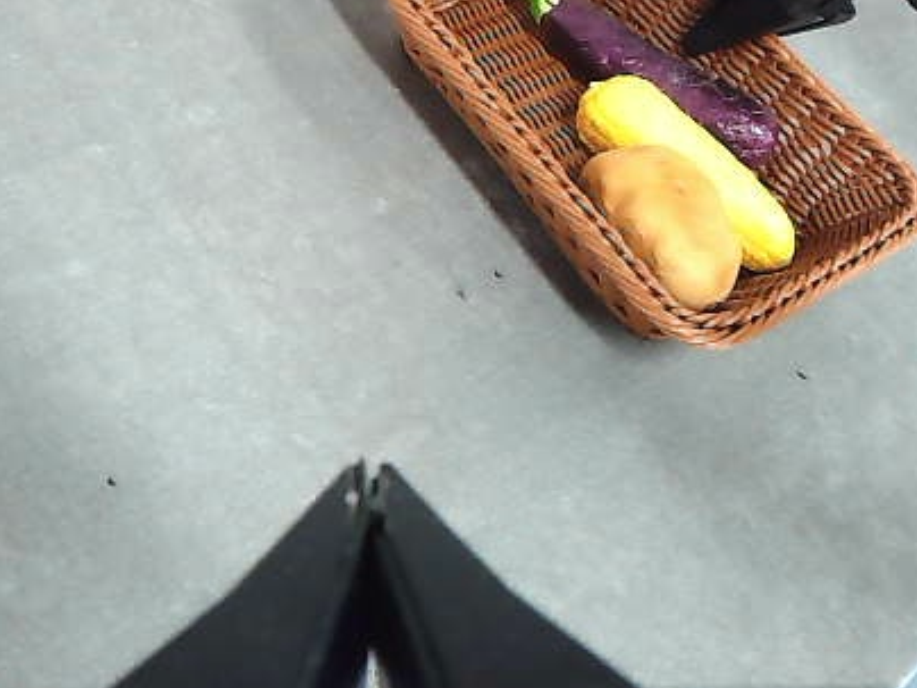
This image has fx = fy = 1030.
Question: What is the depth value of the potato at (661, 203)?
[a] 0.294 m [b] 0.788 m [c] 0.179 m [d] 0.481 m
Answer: [d] 0.481 m

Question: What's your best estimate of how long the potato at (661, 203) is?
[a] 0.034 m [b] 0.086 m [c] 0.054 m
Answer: [b] 0.086 m

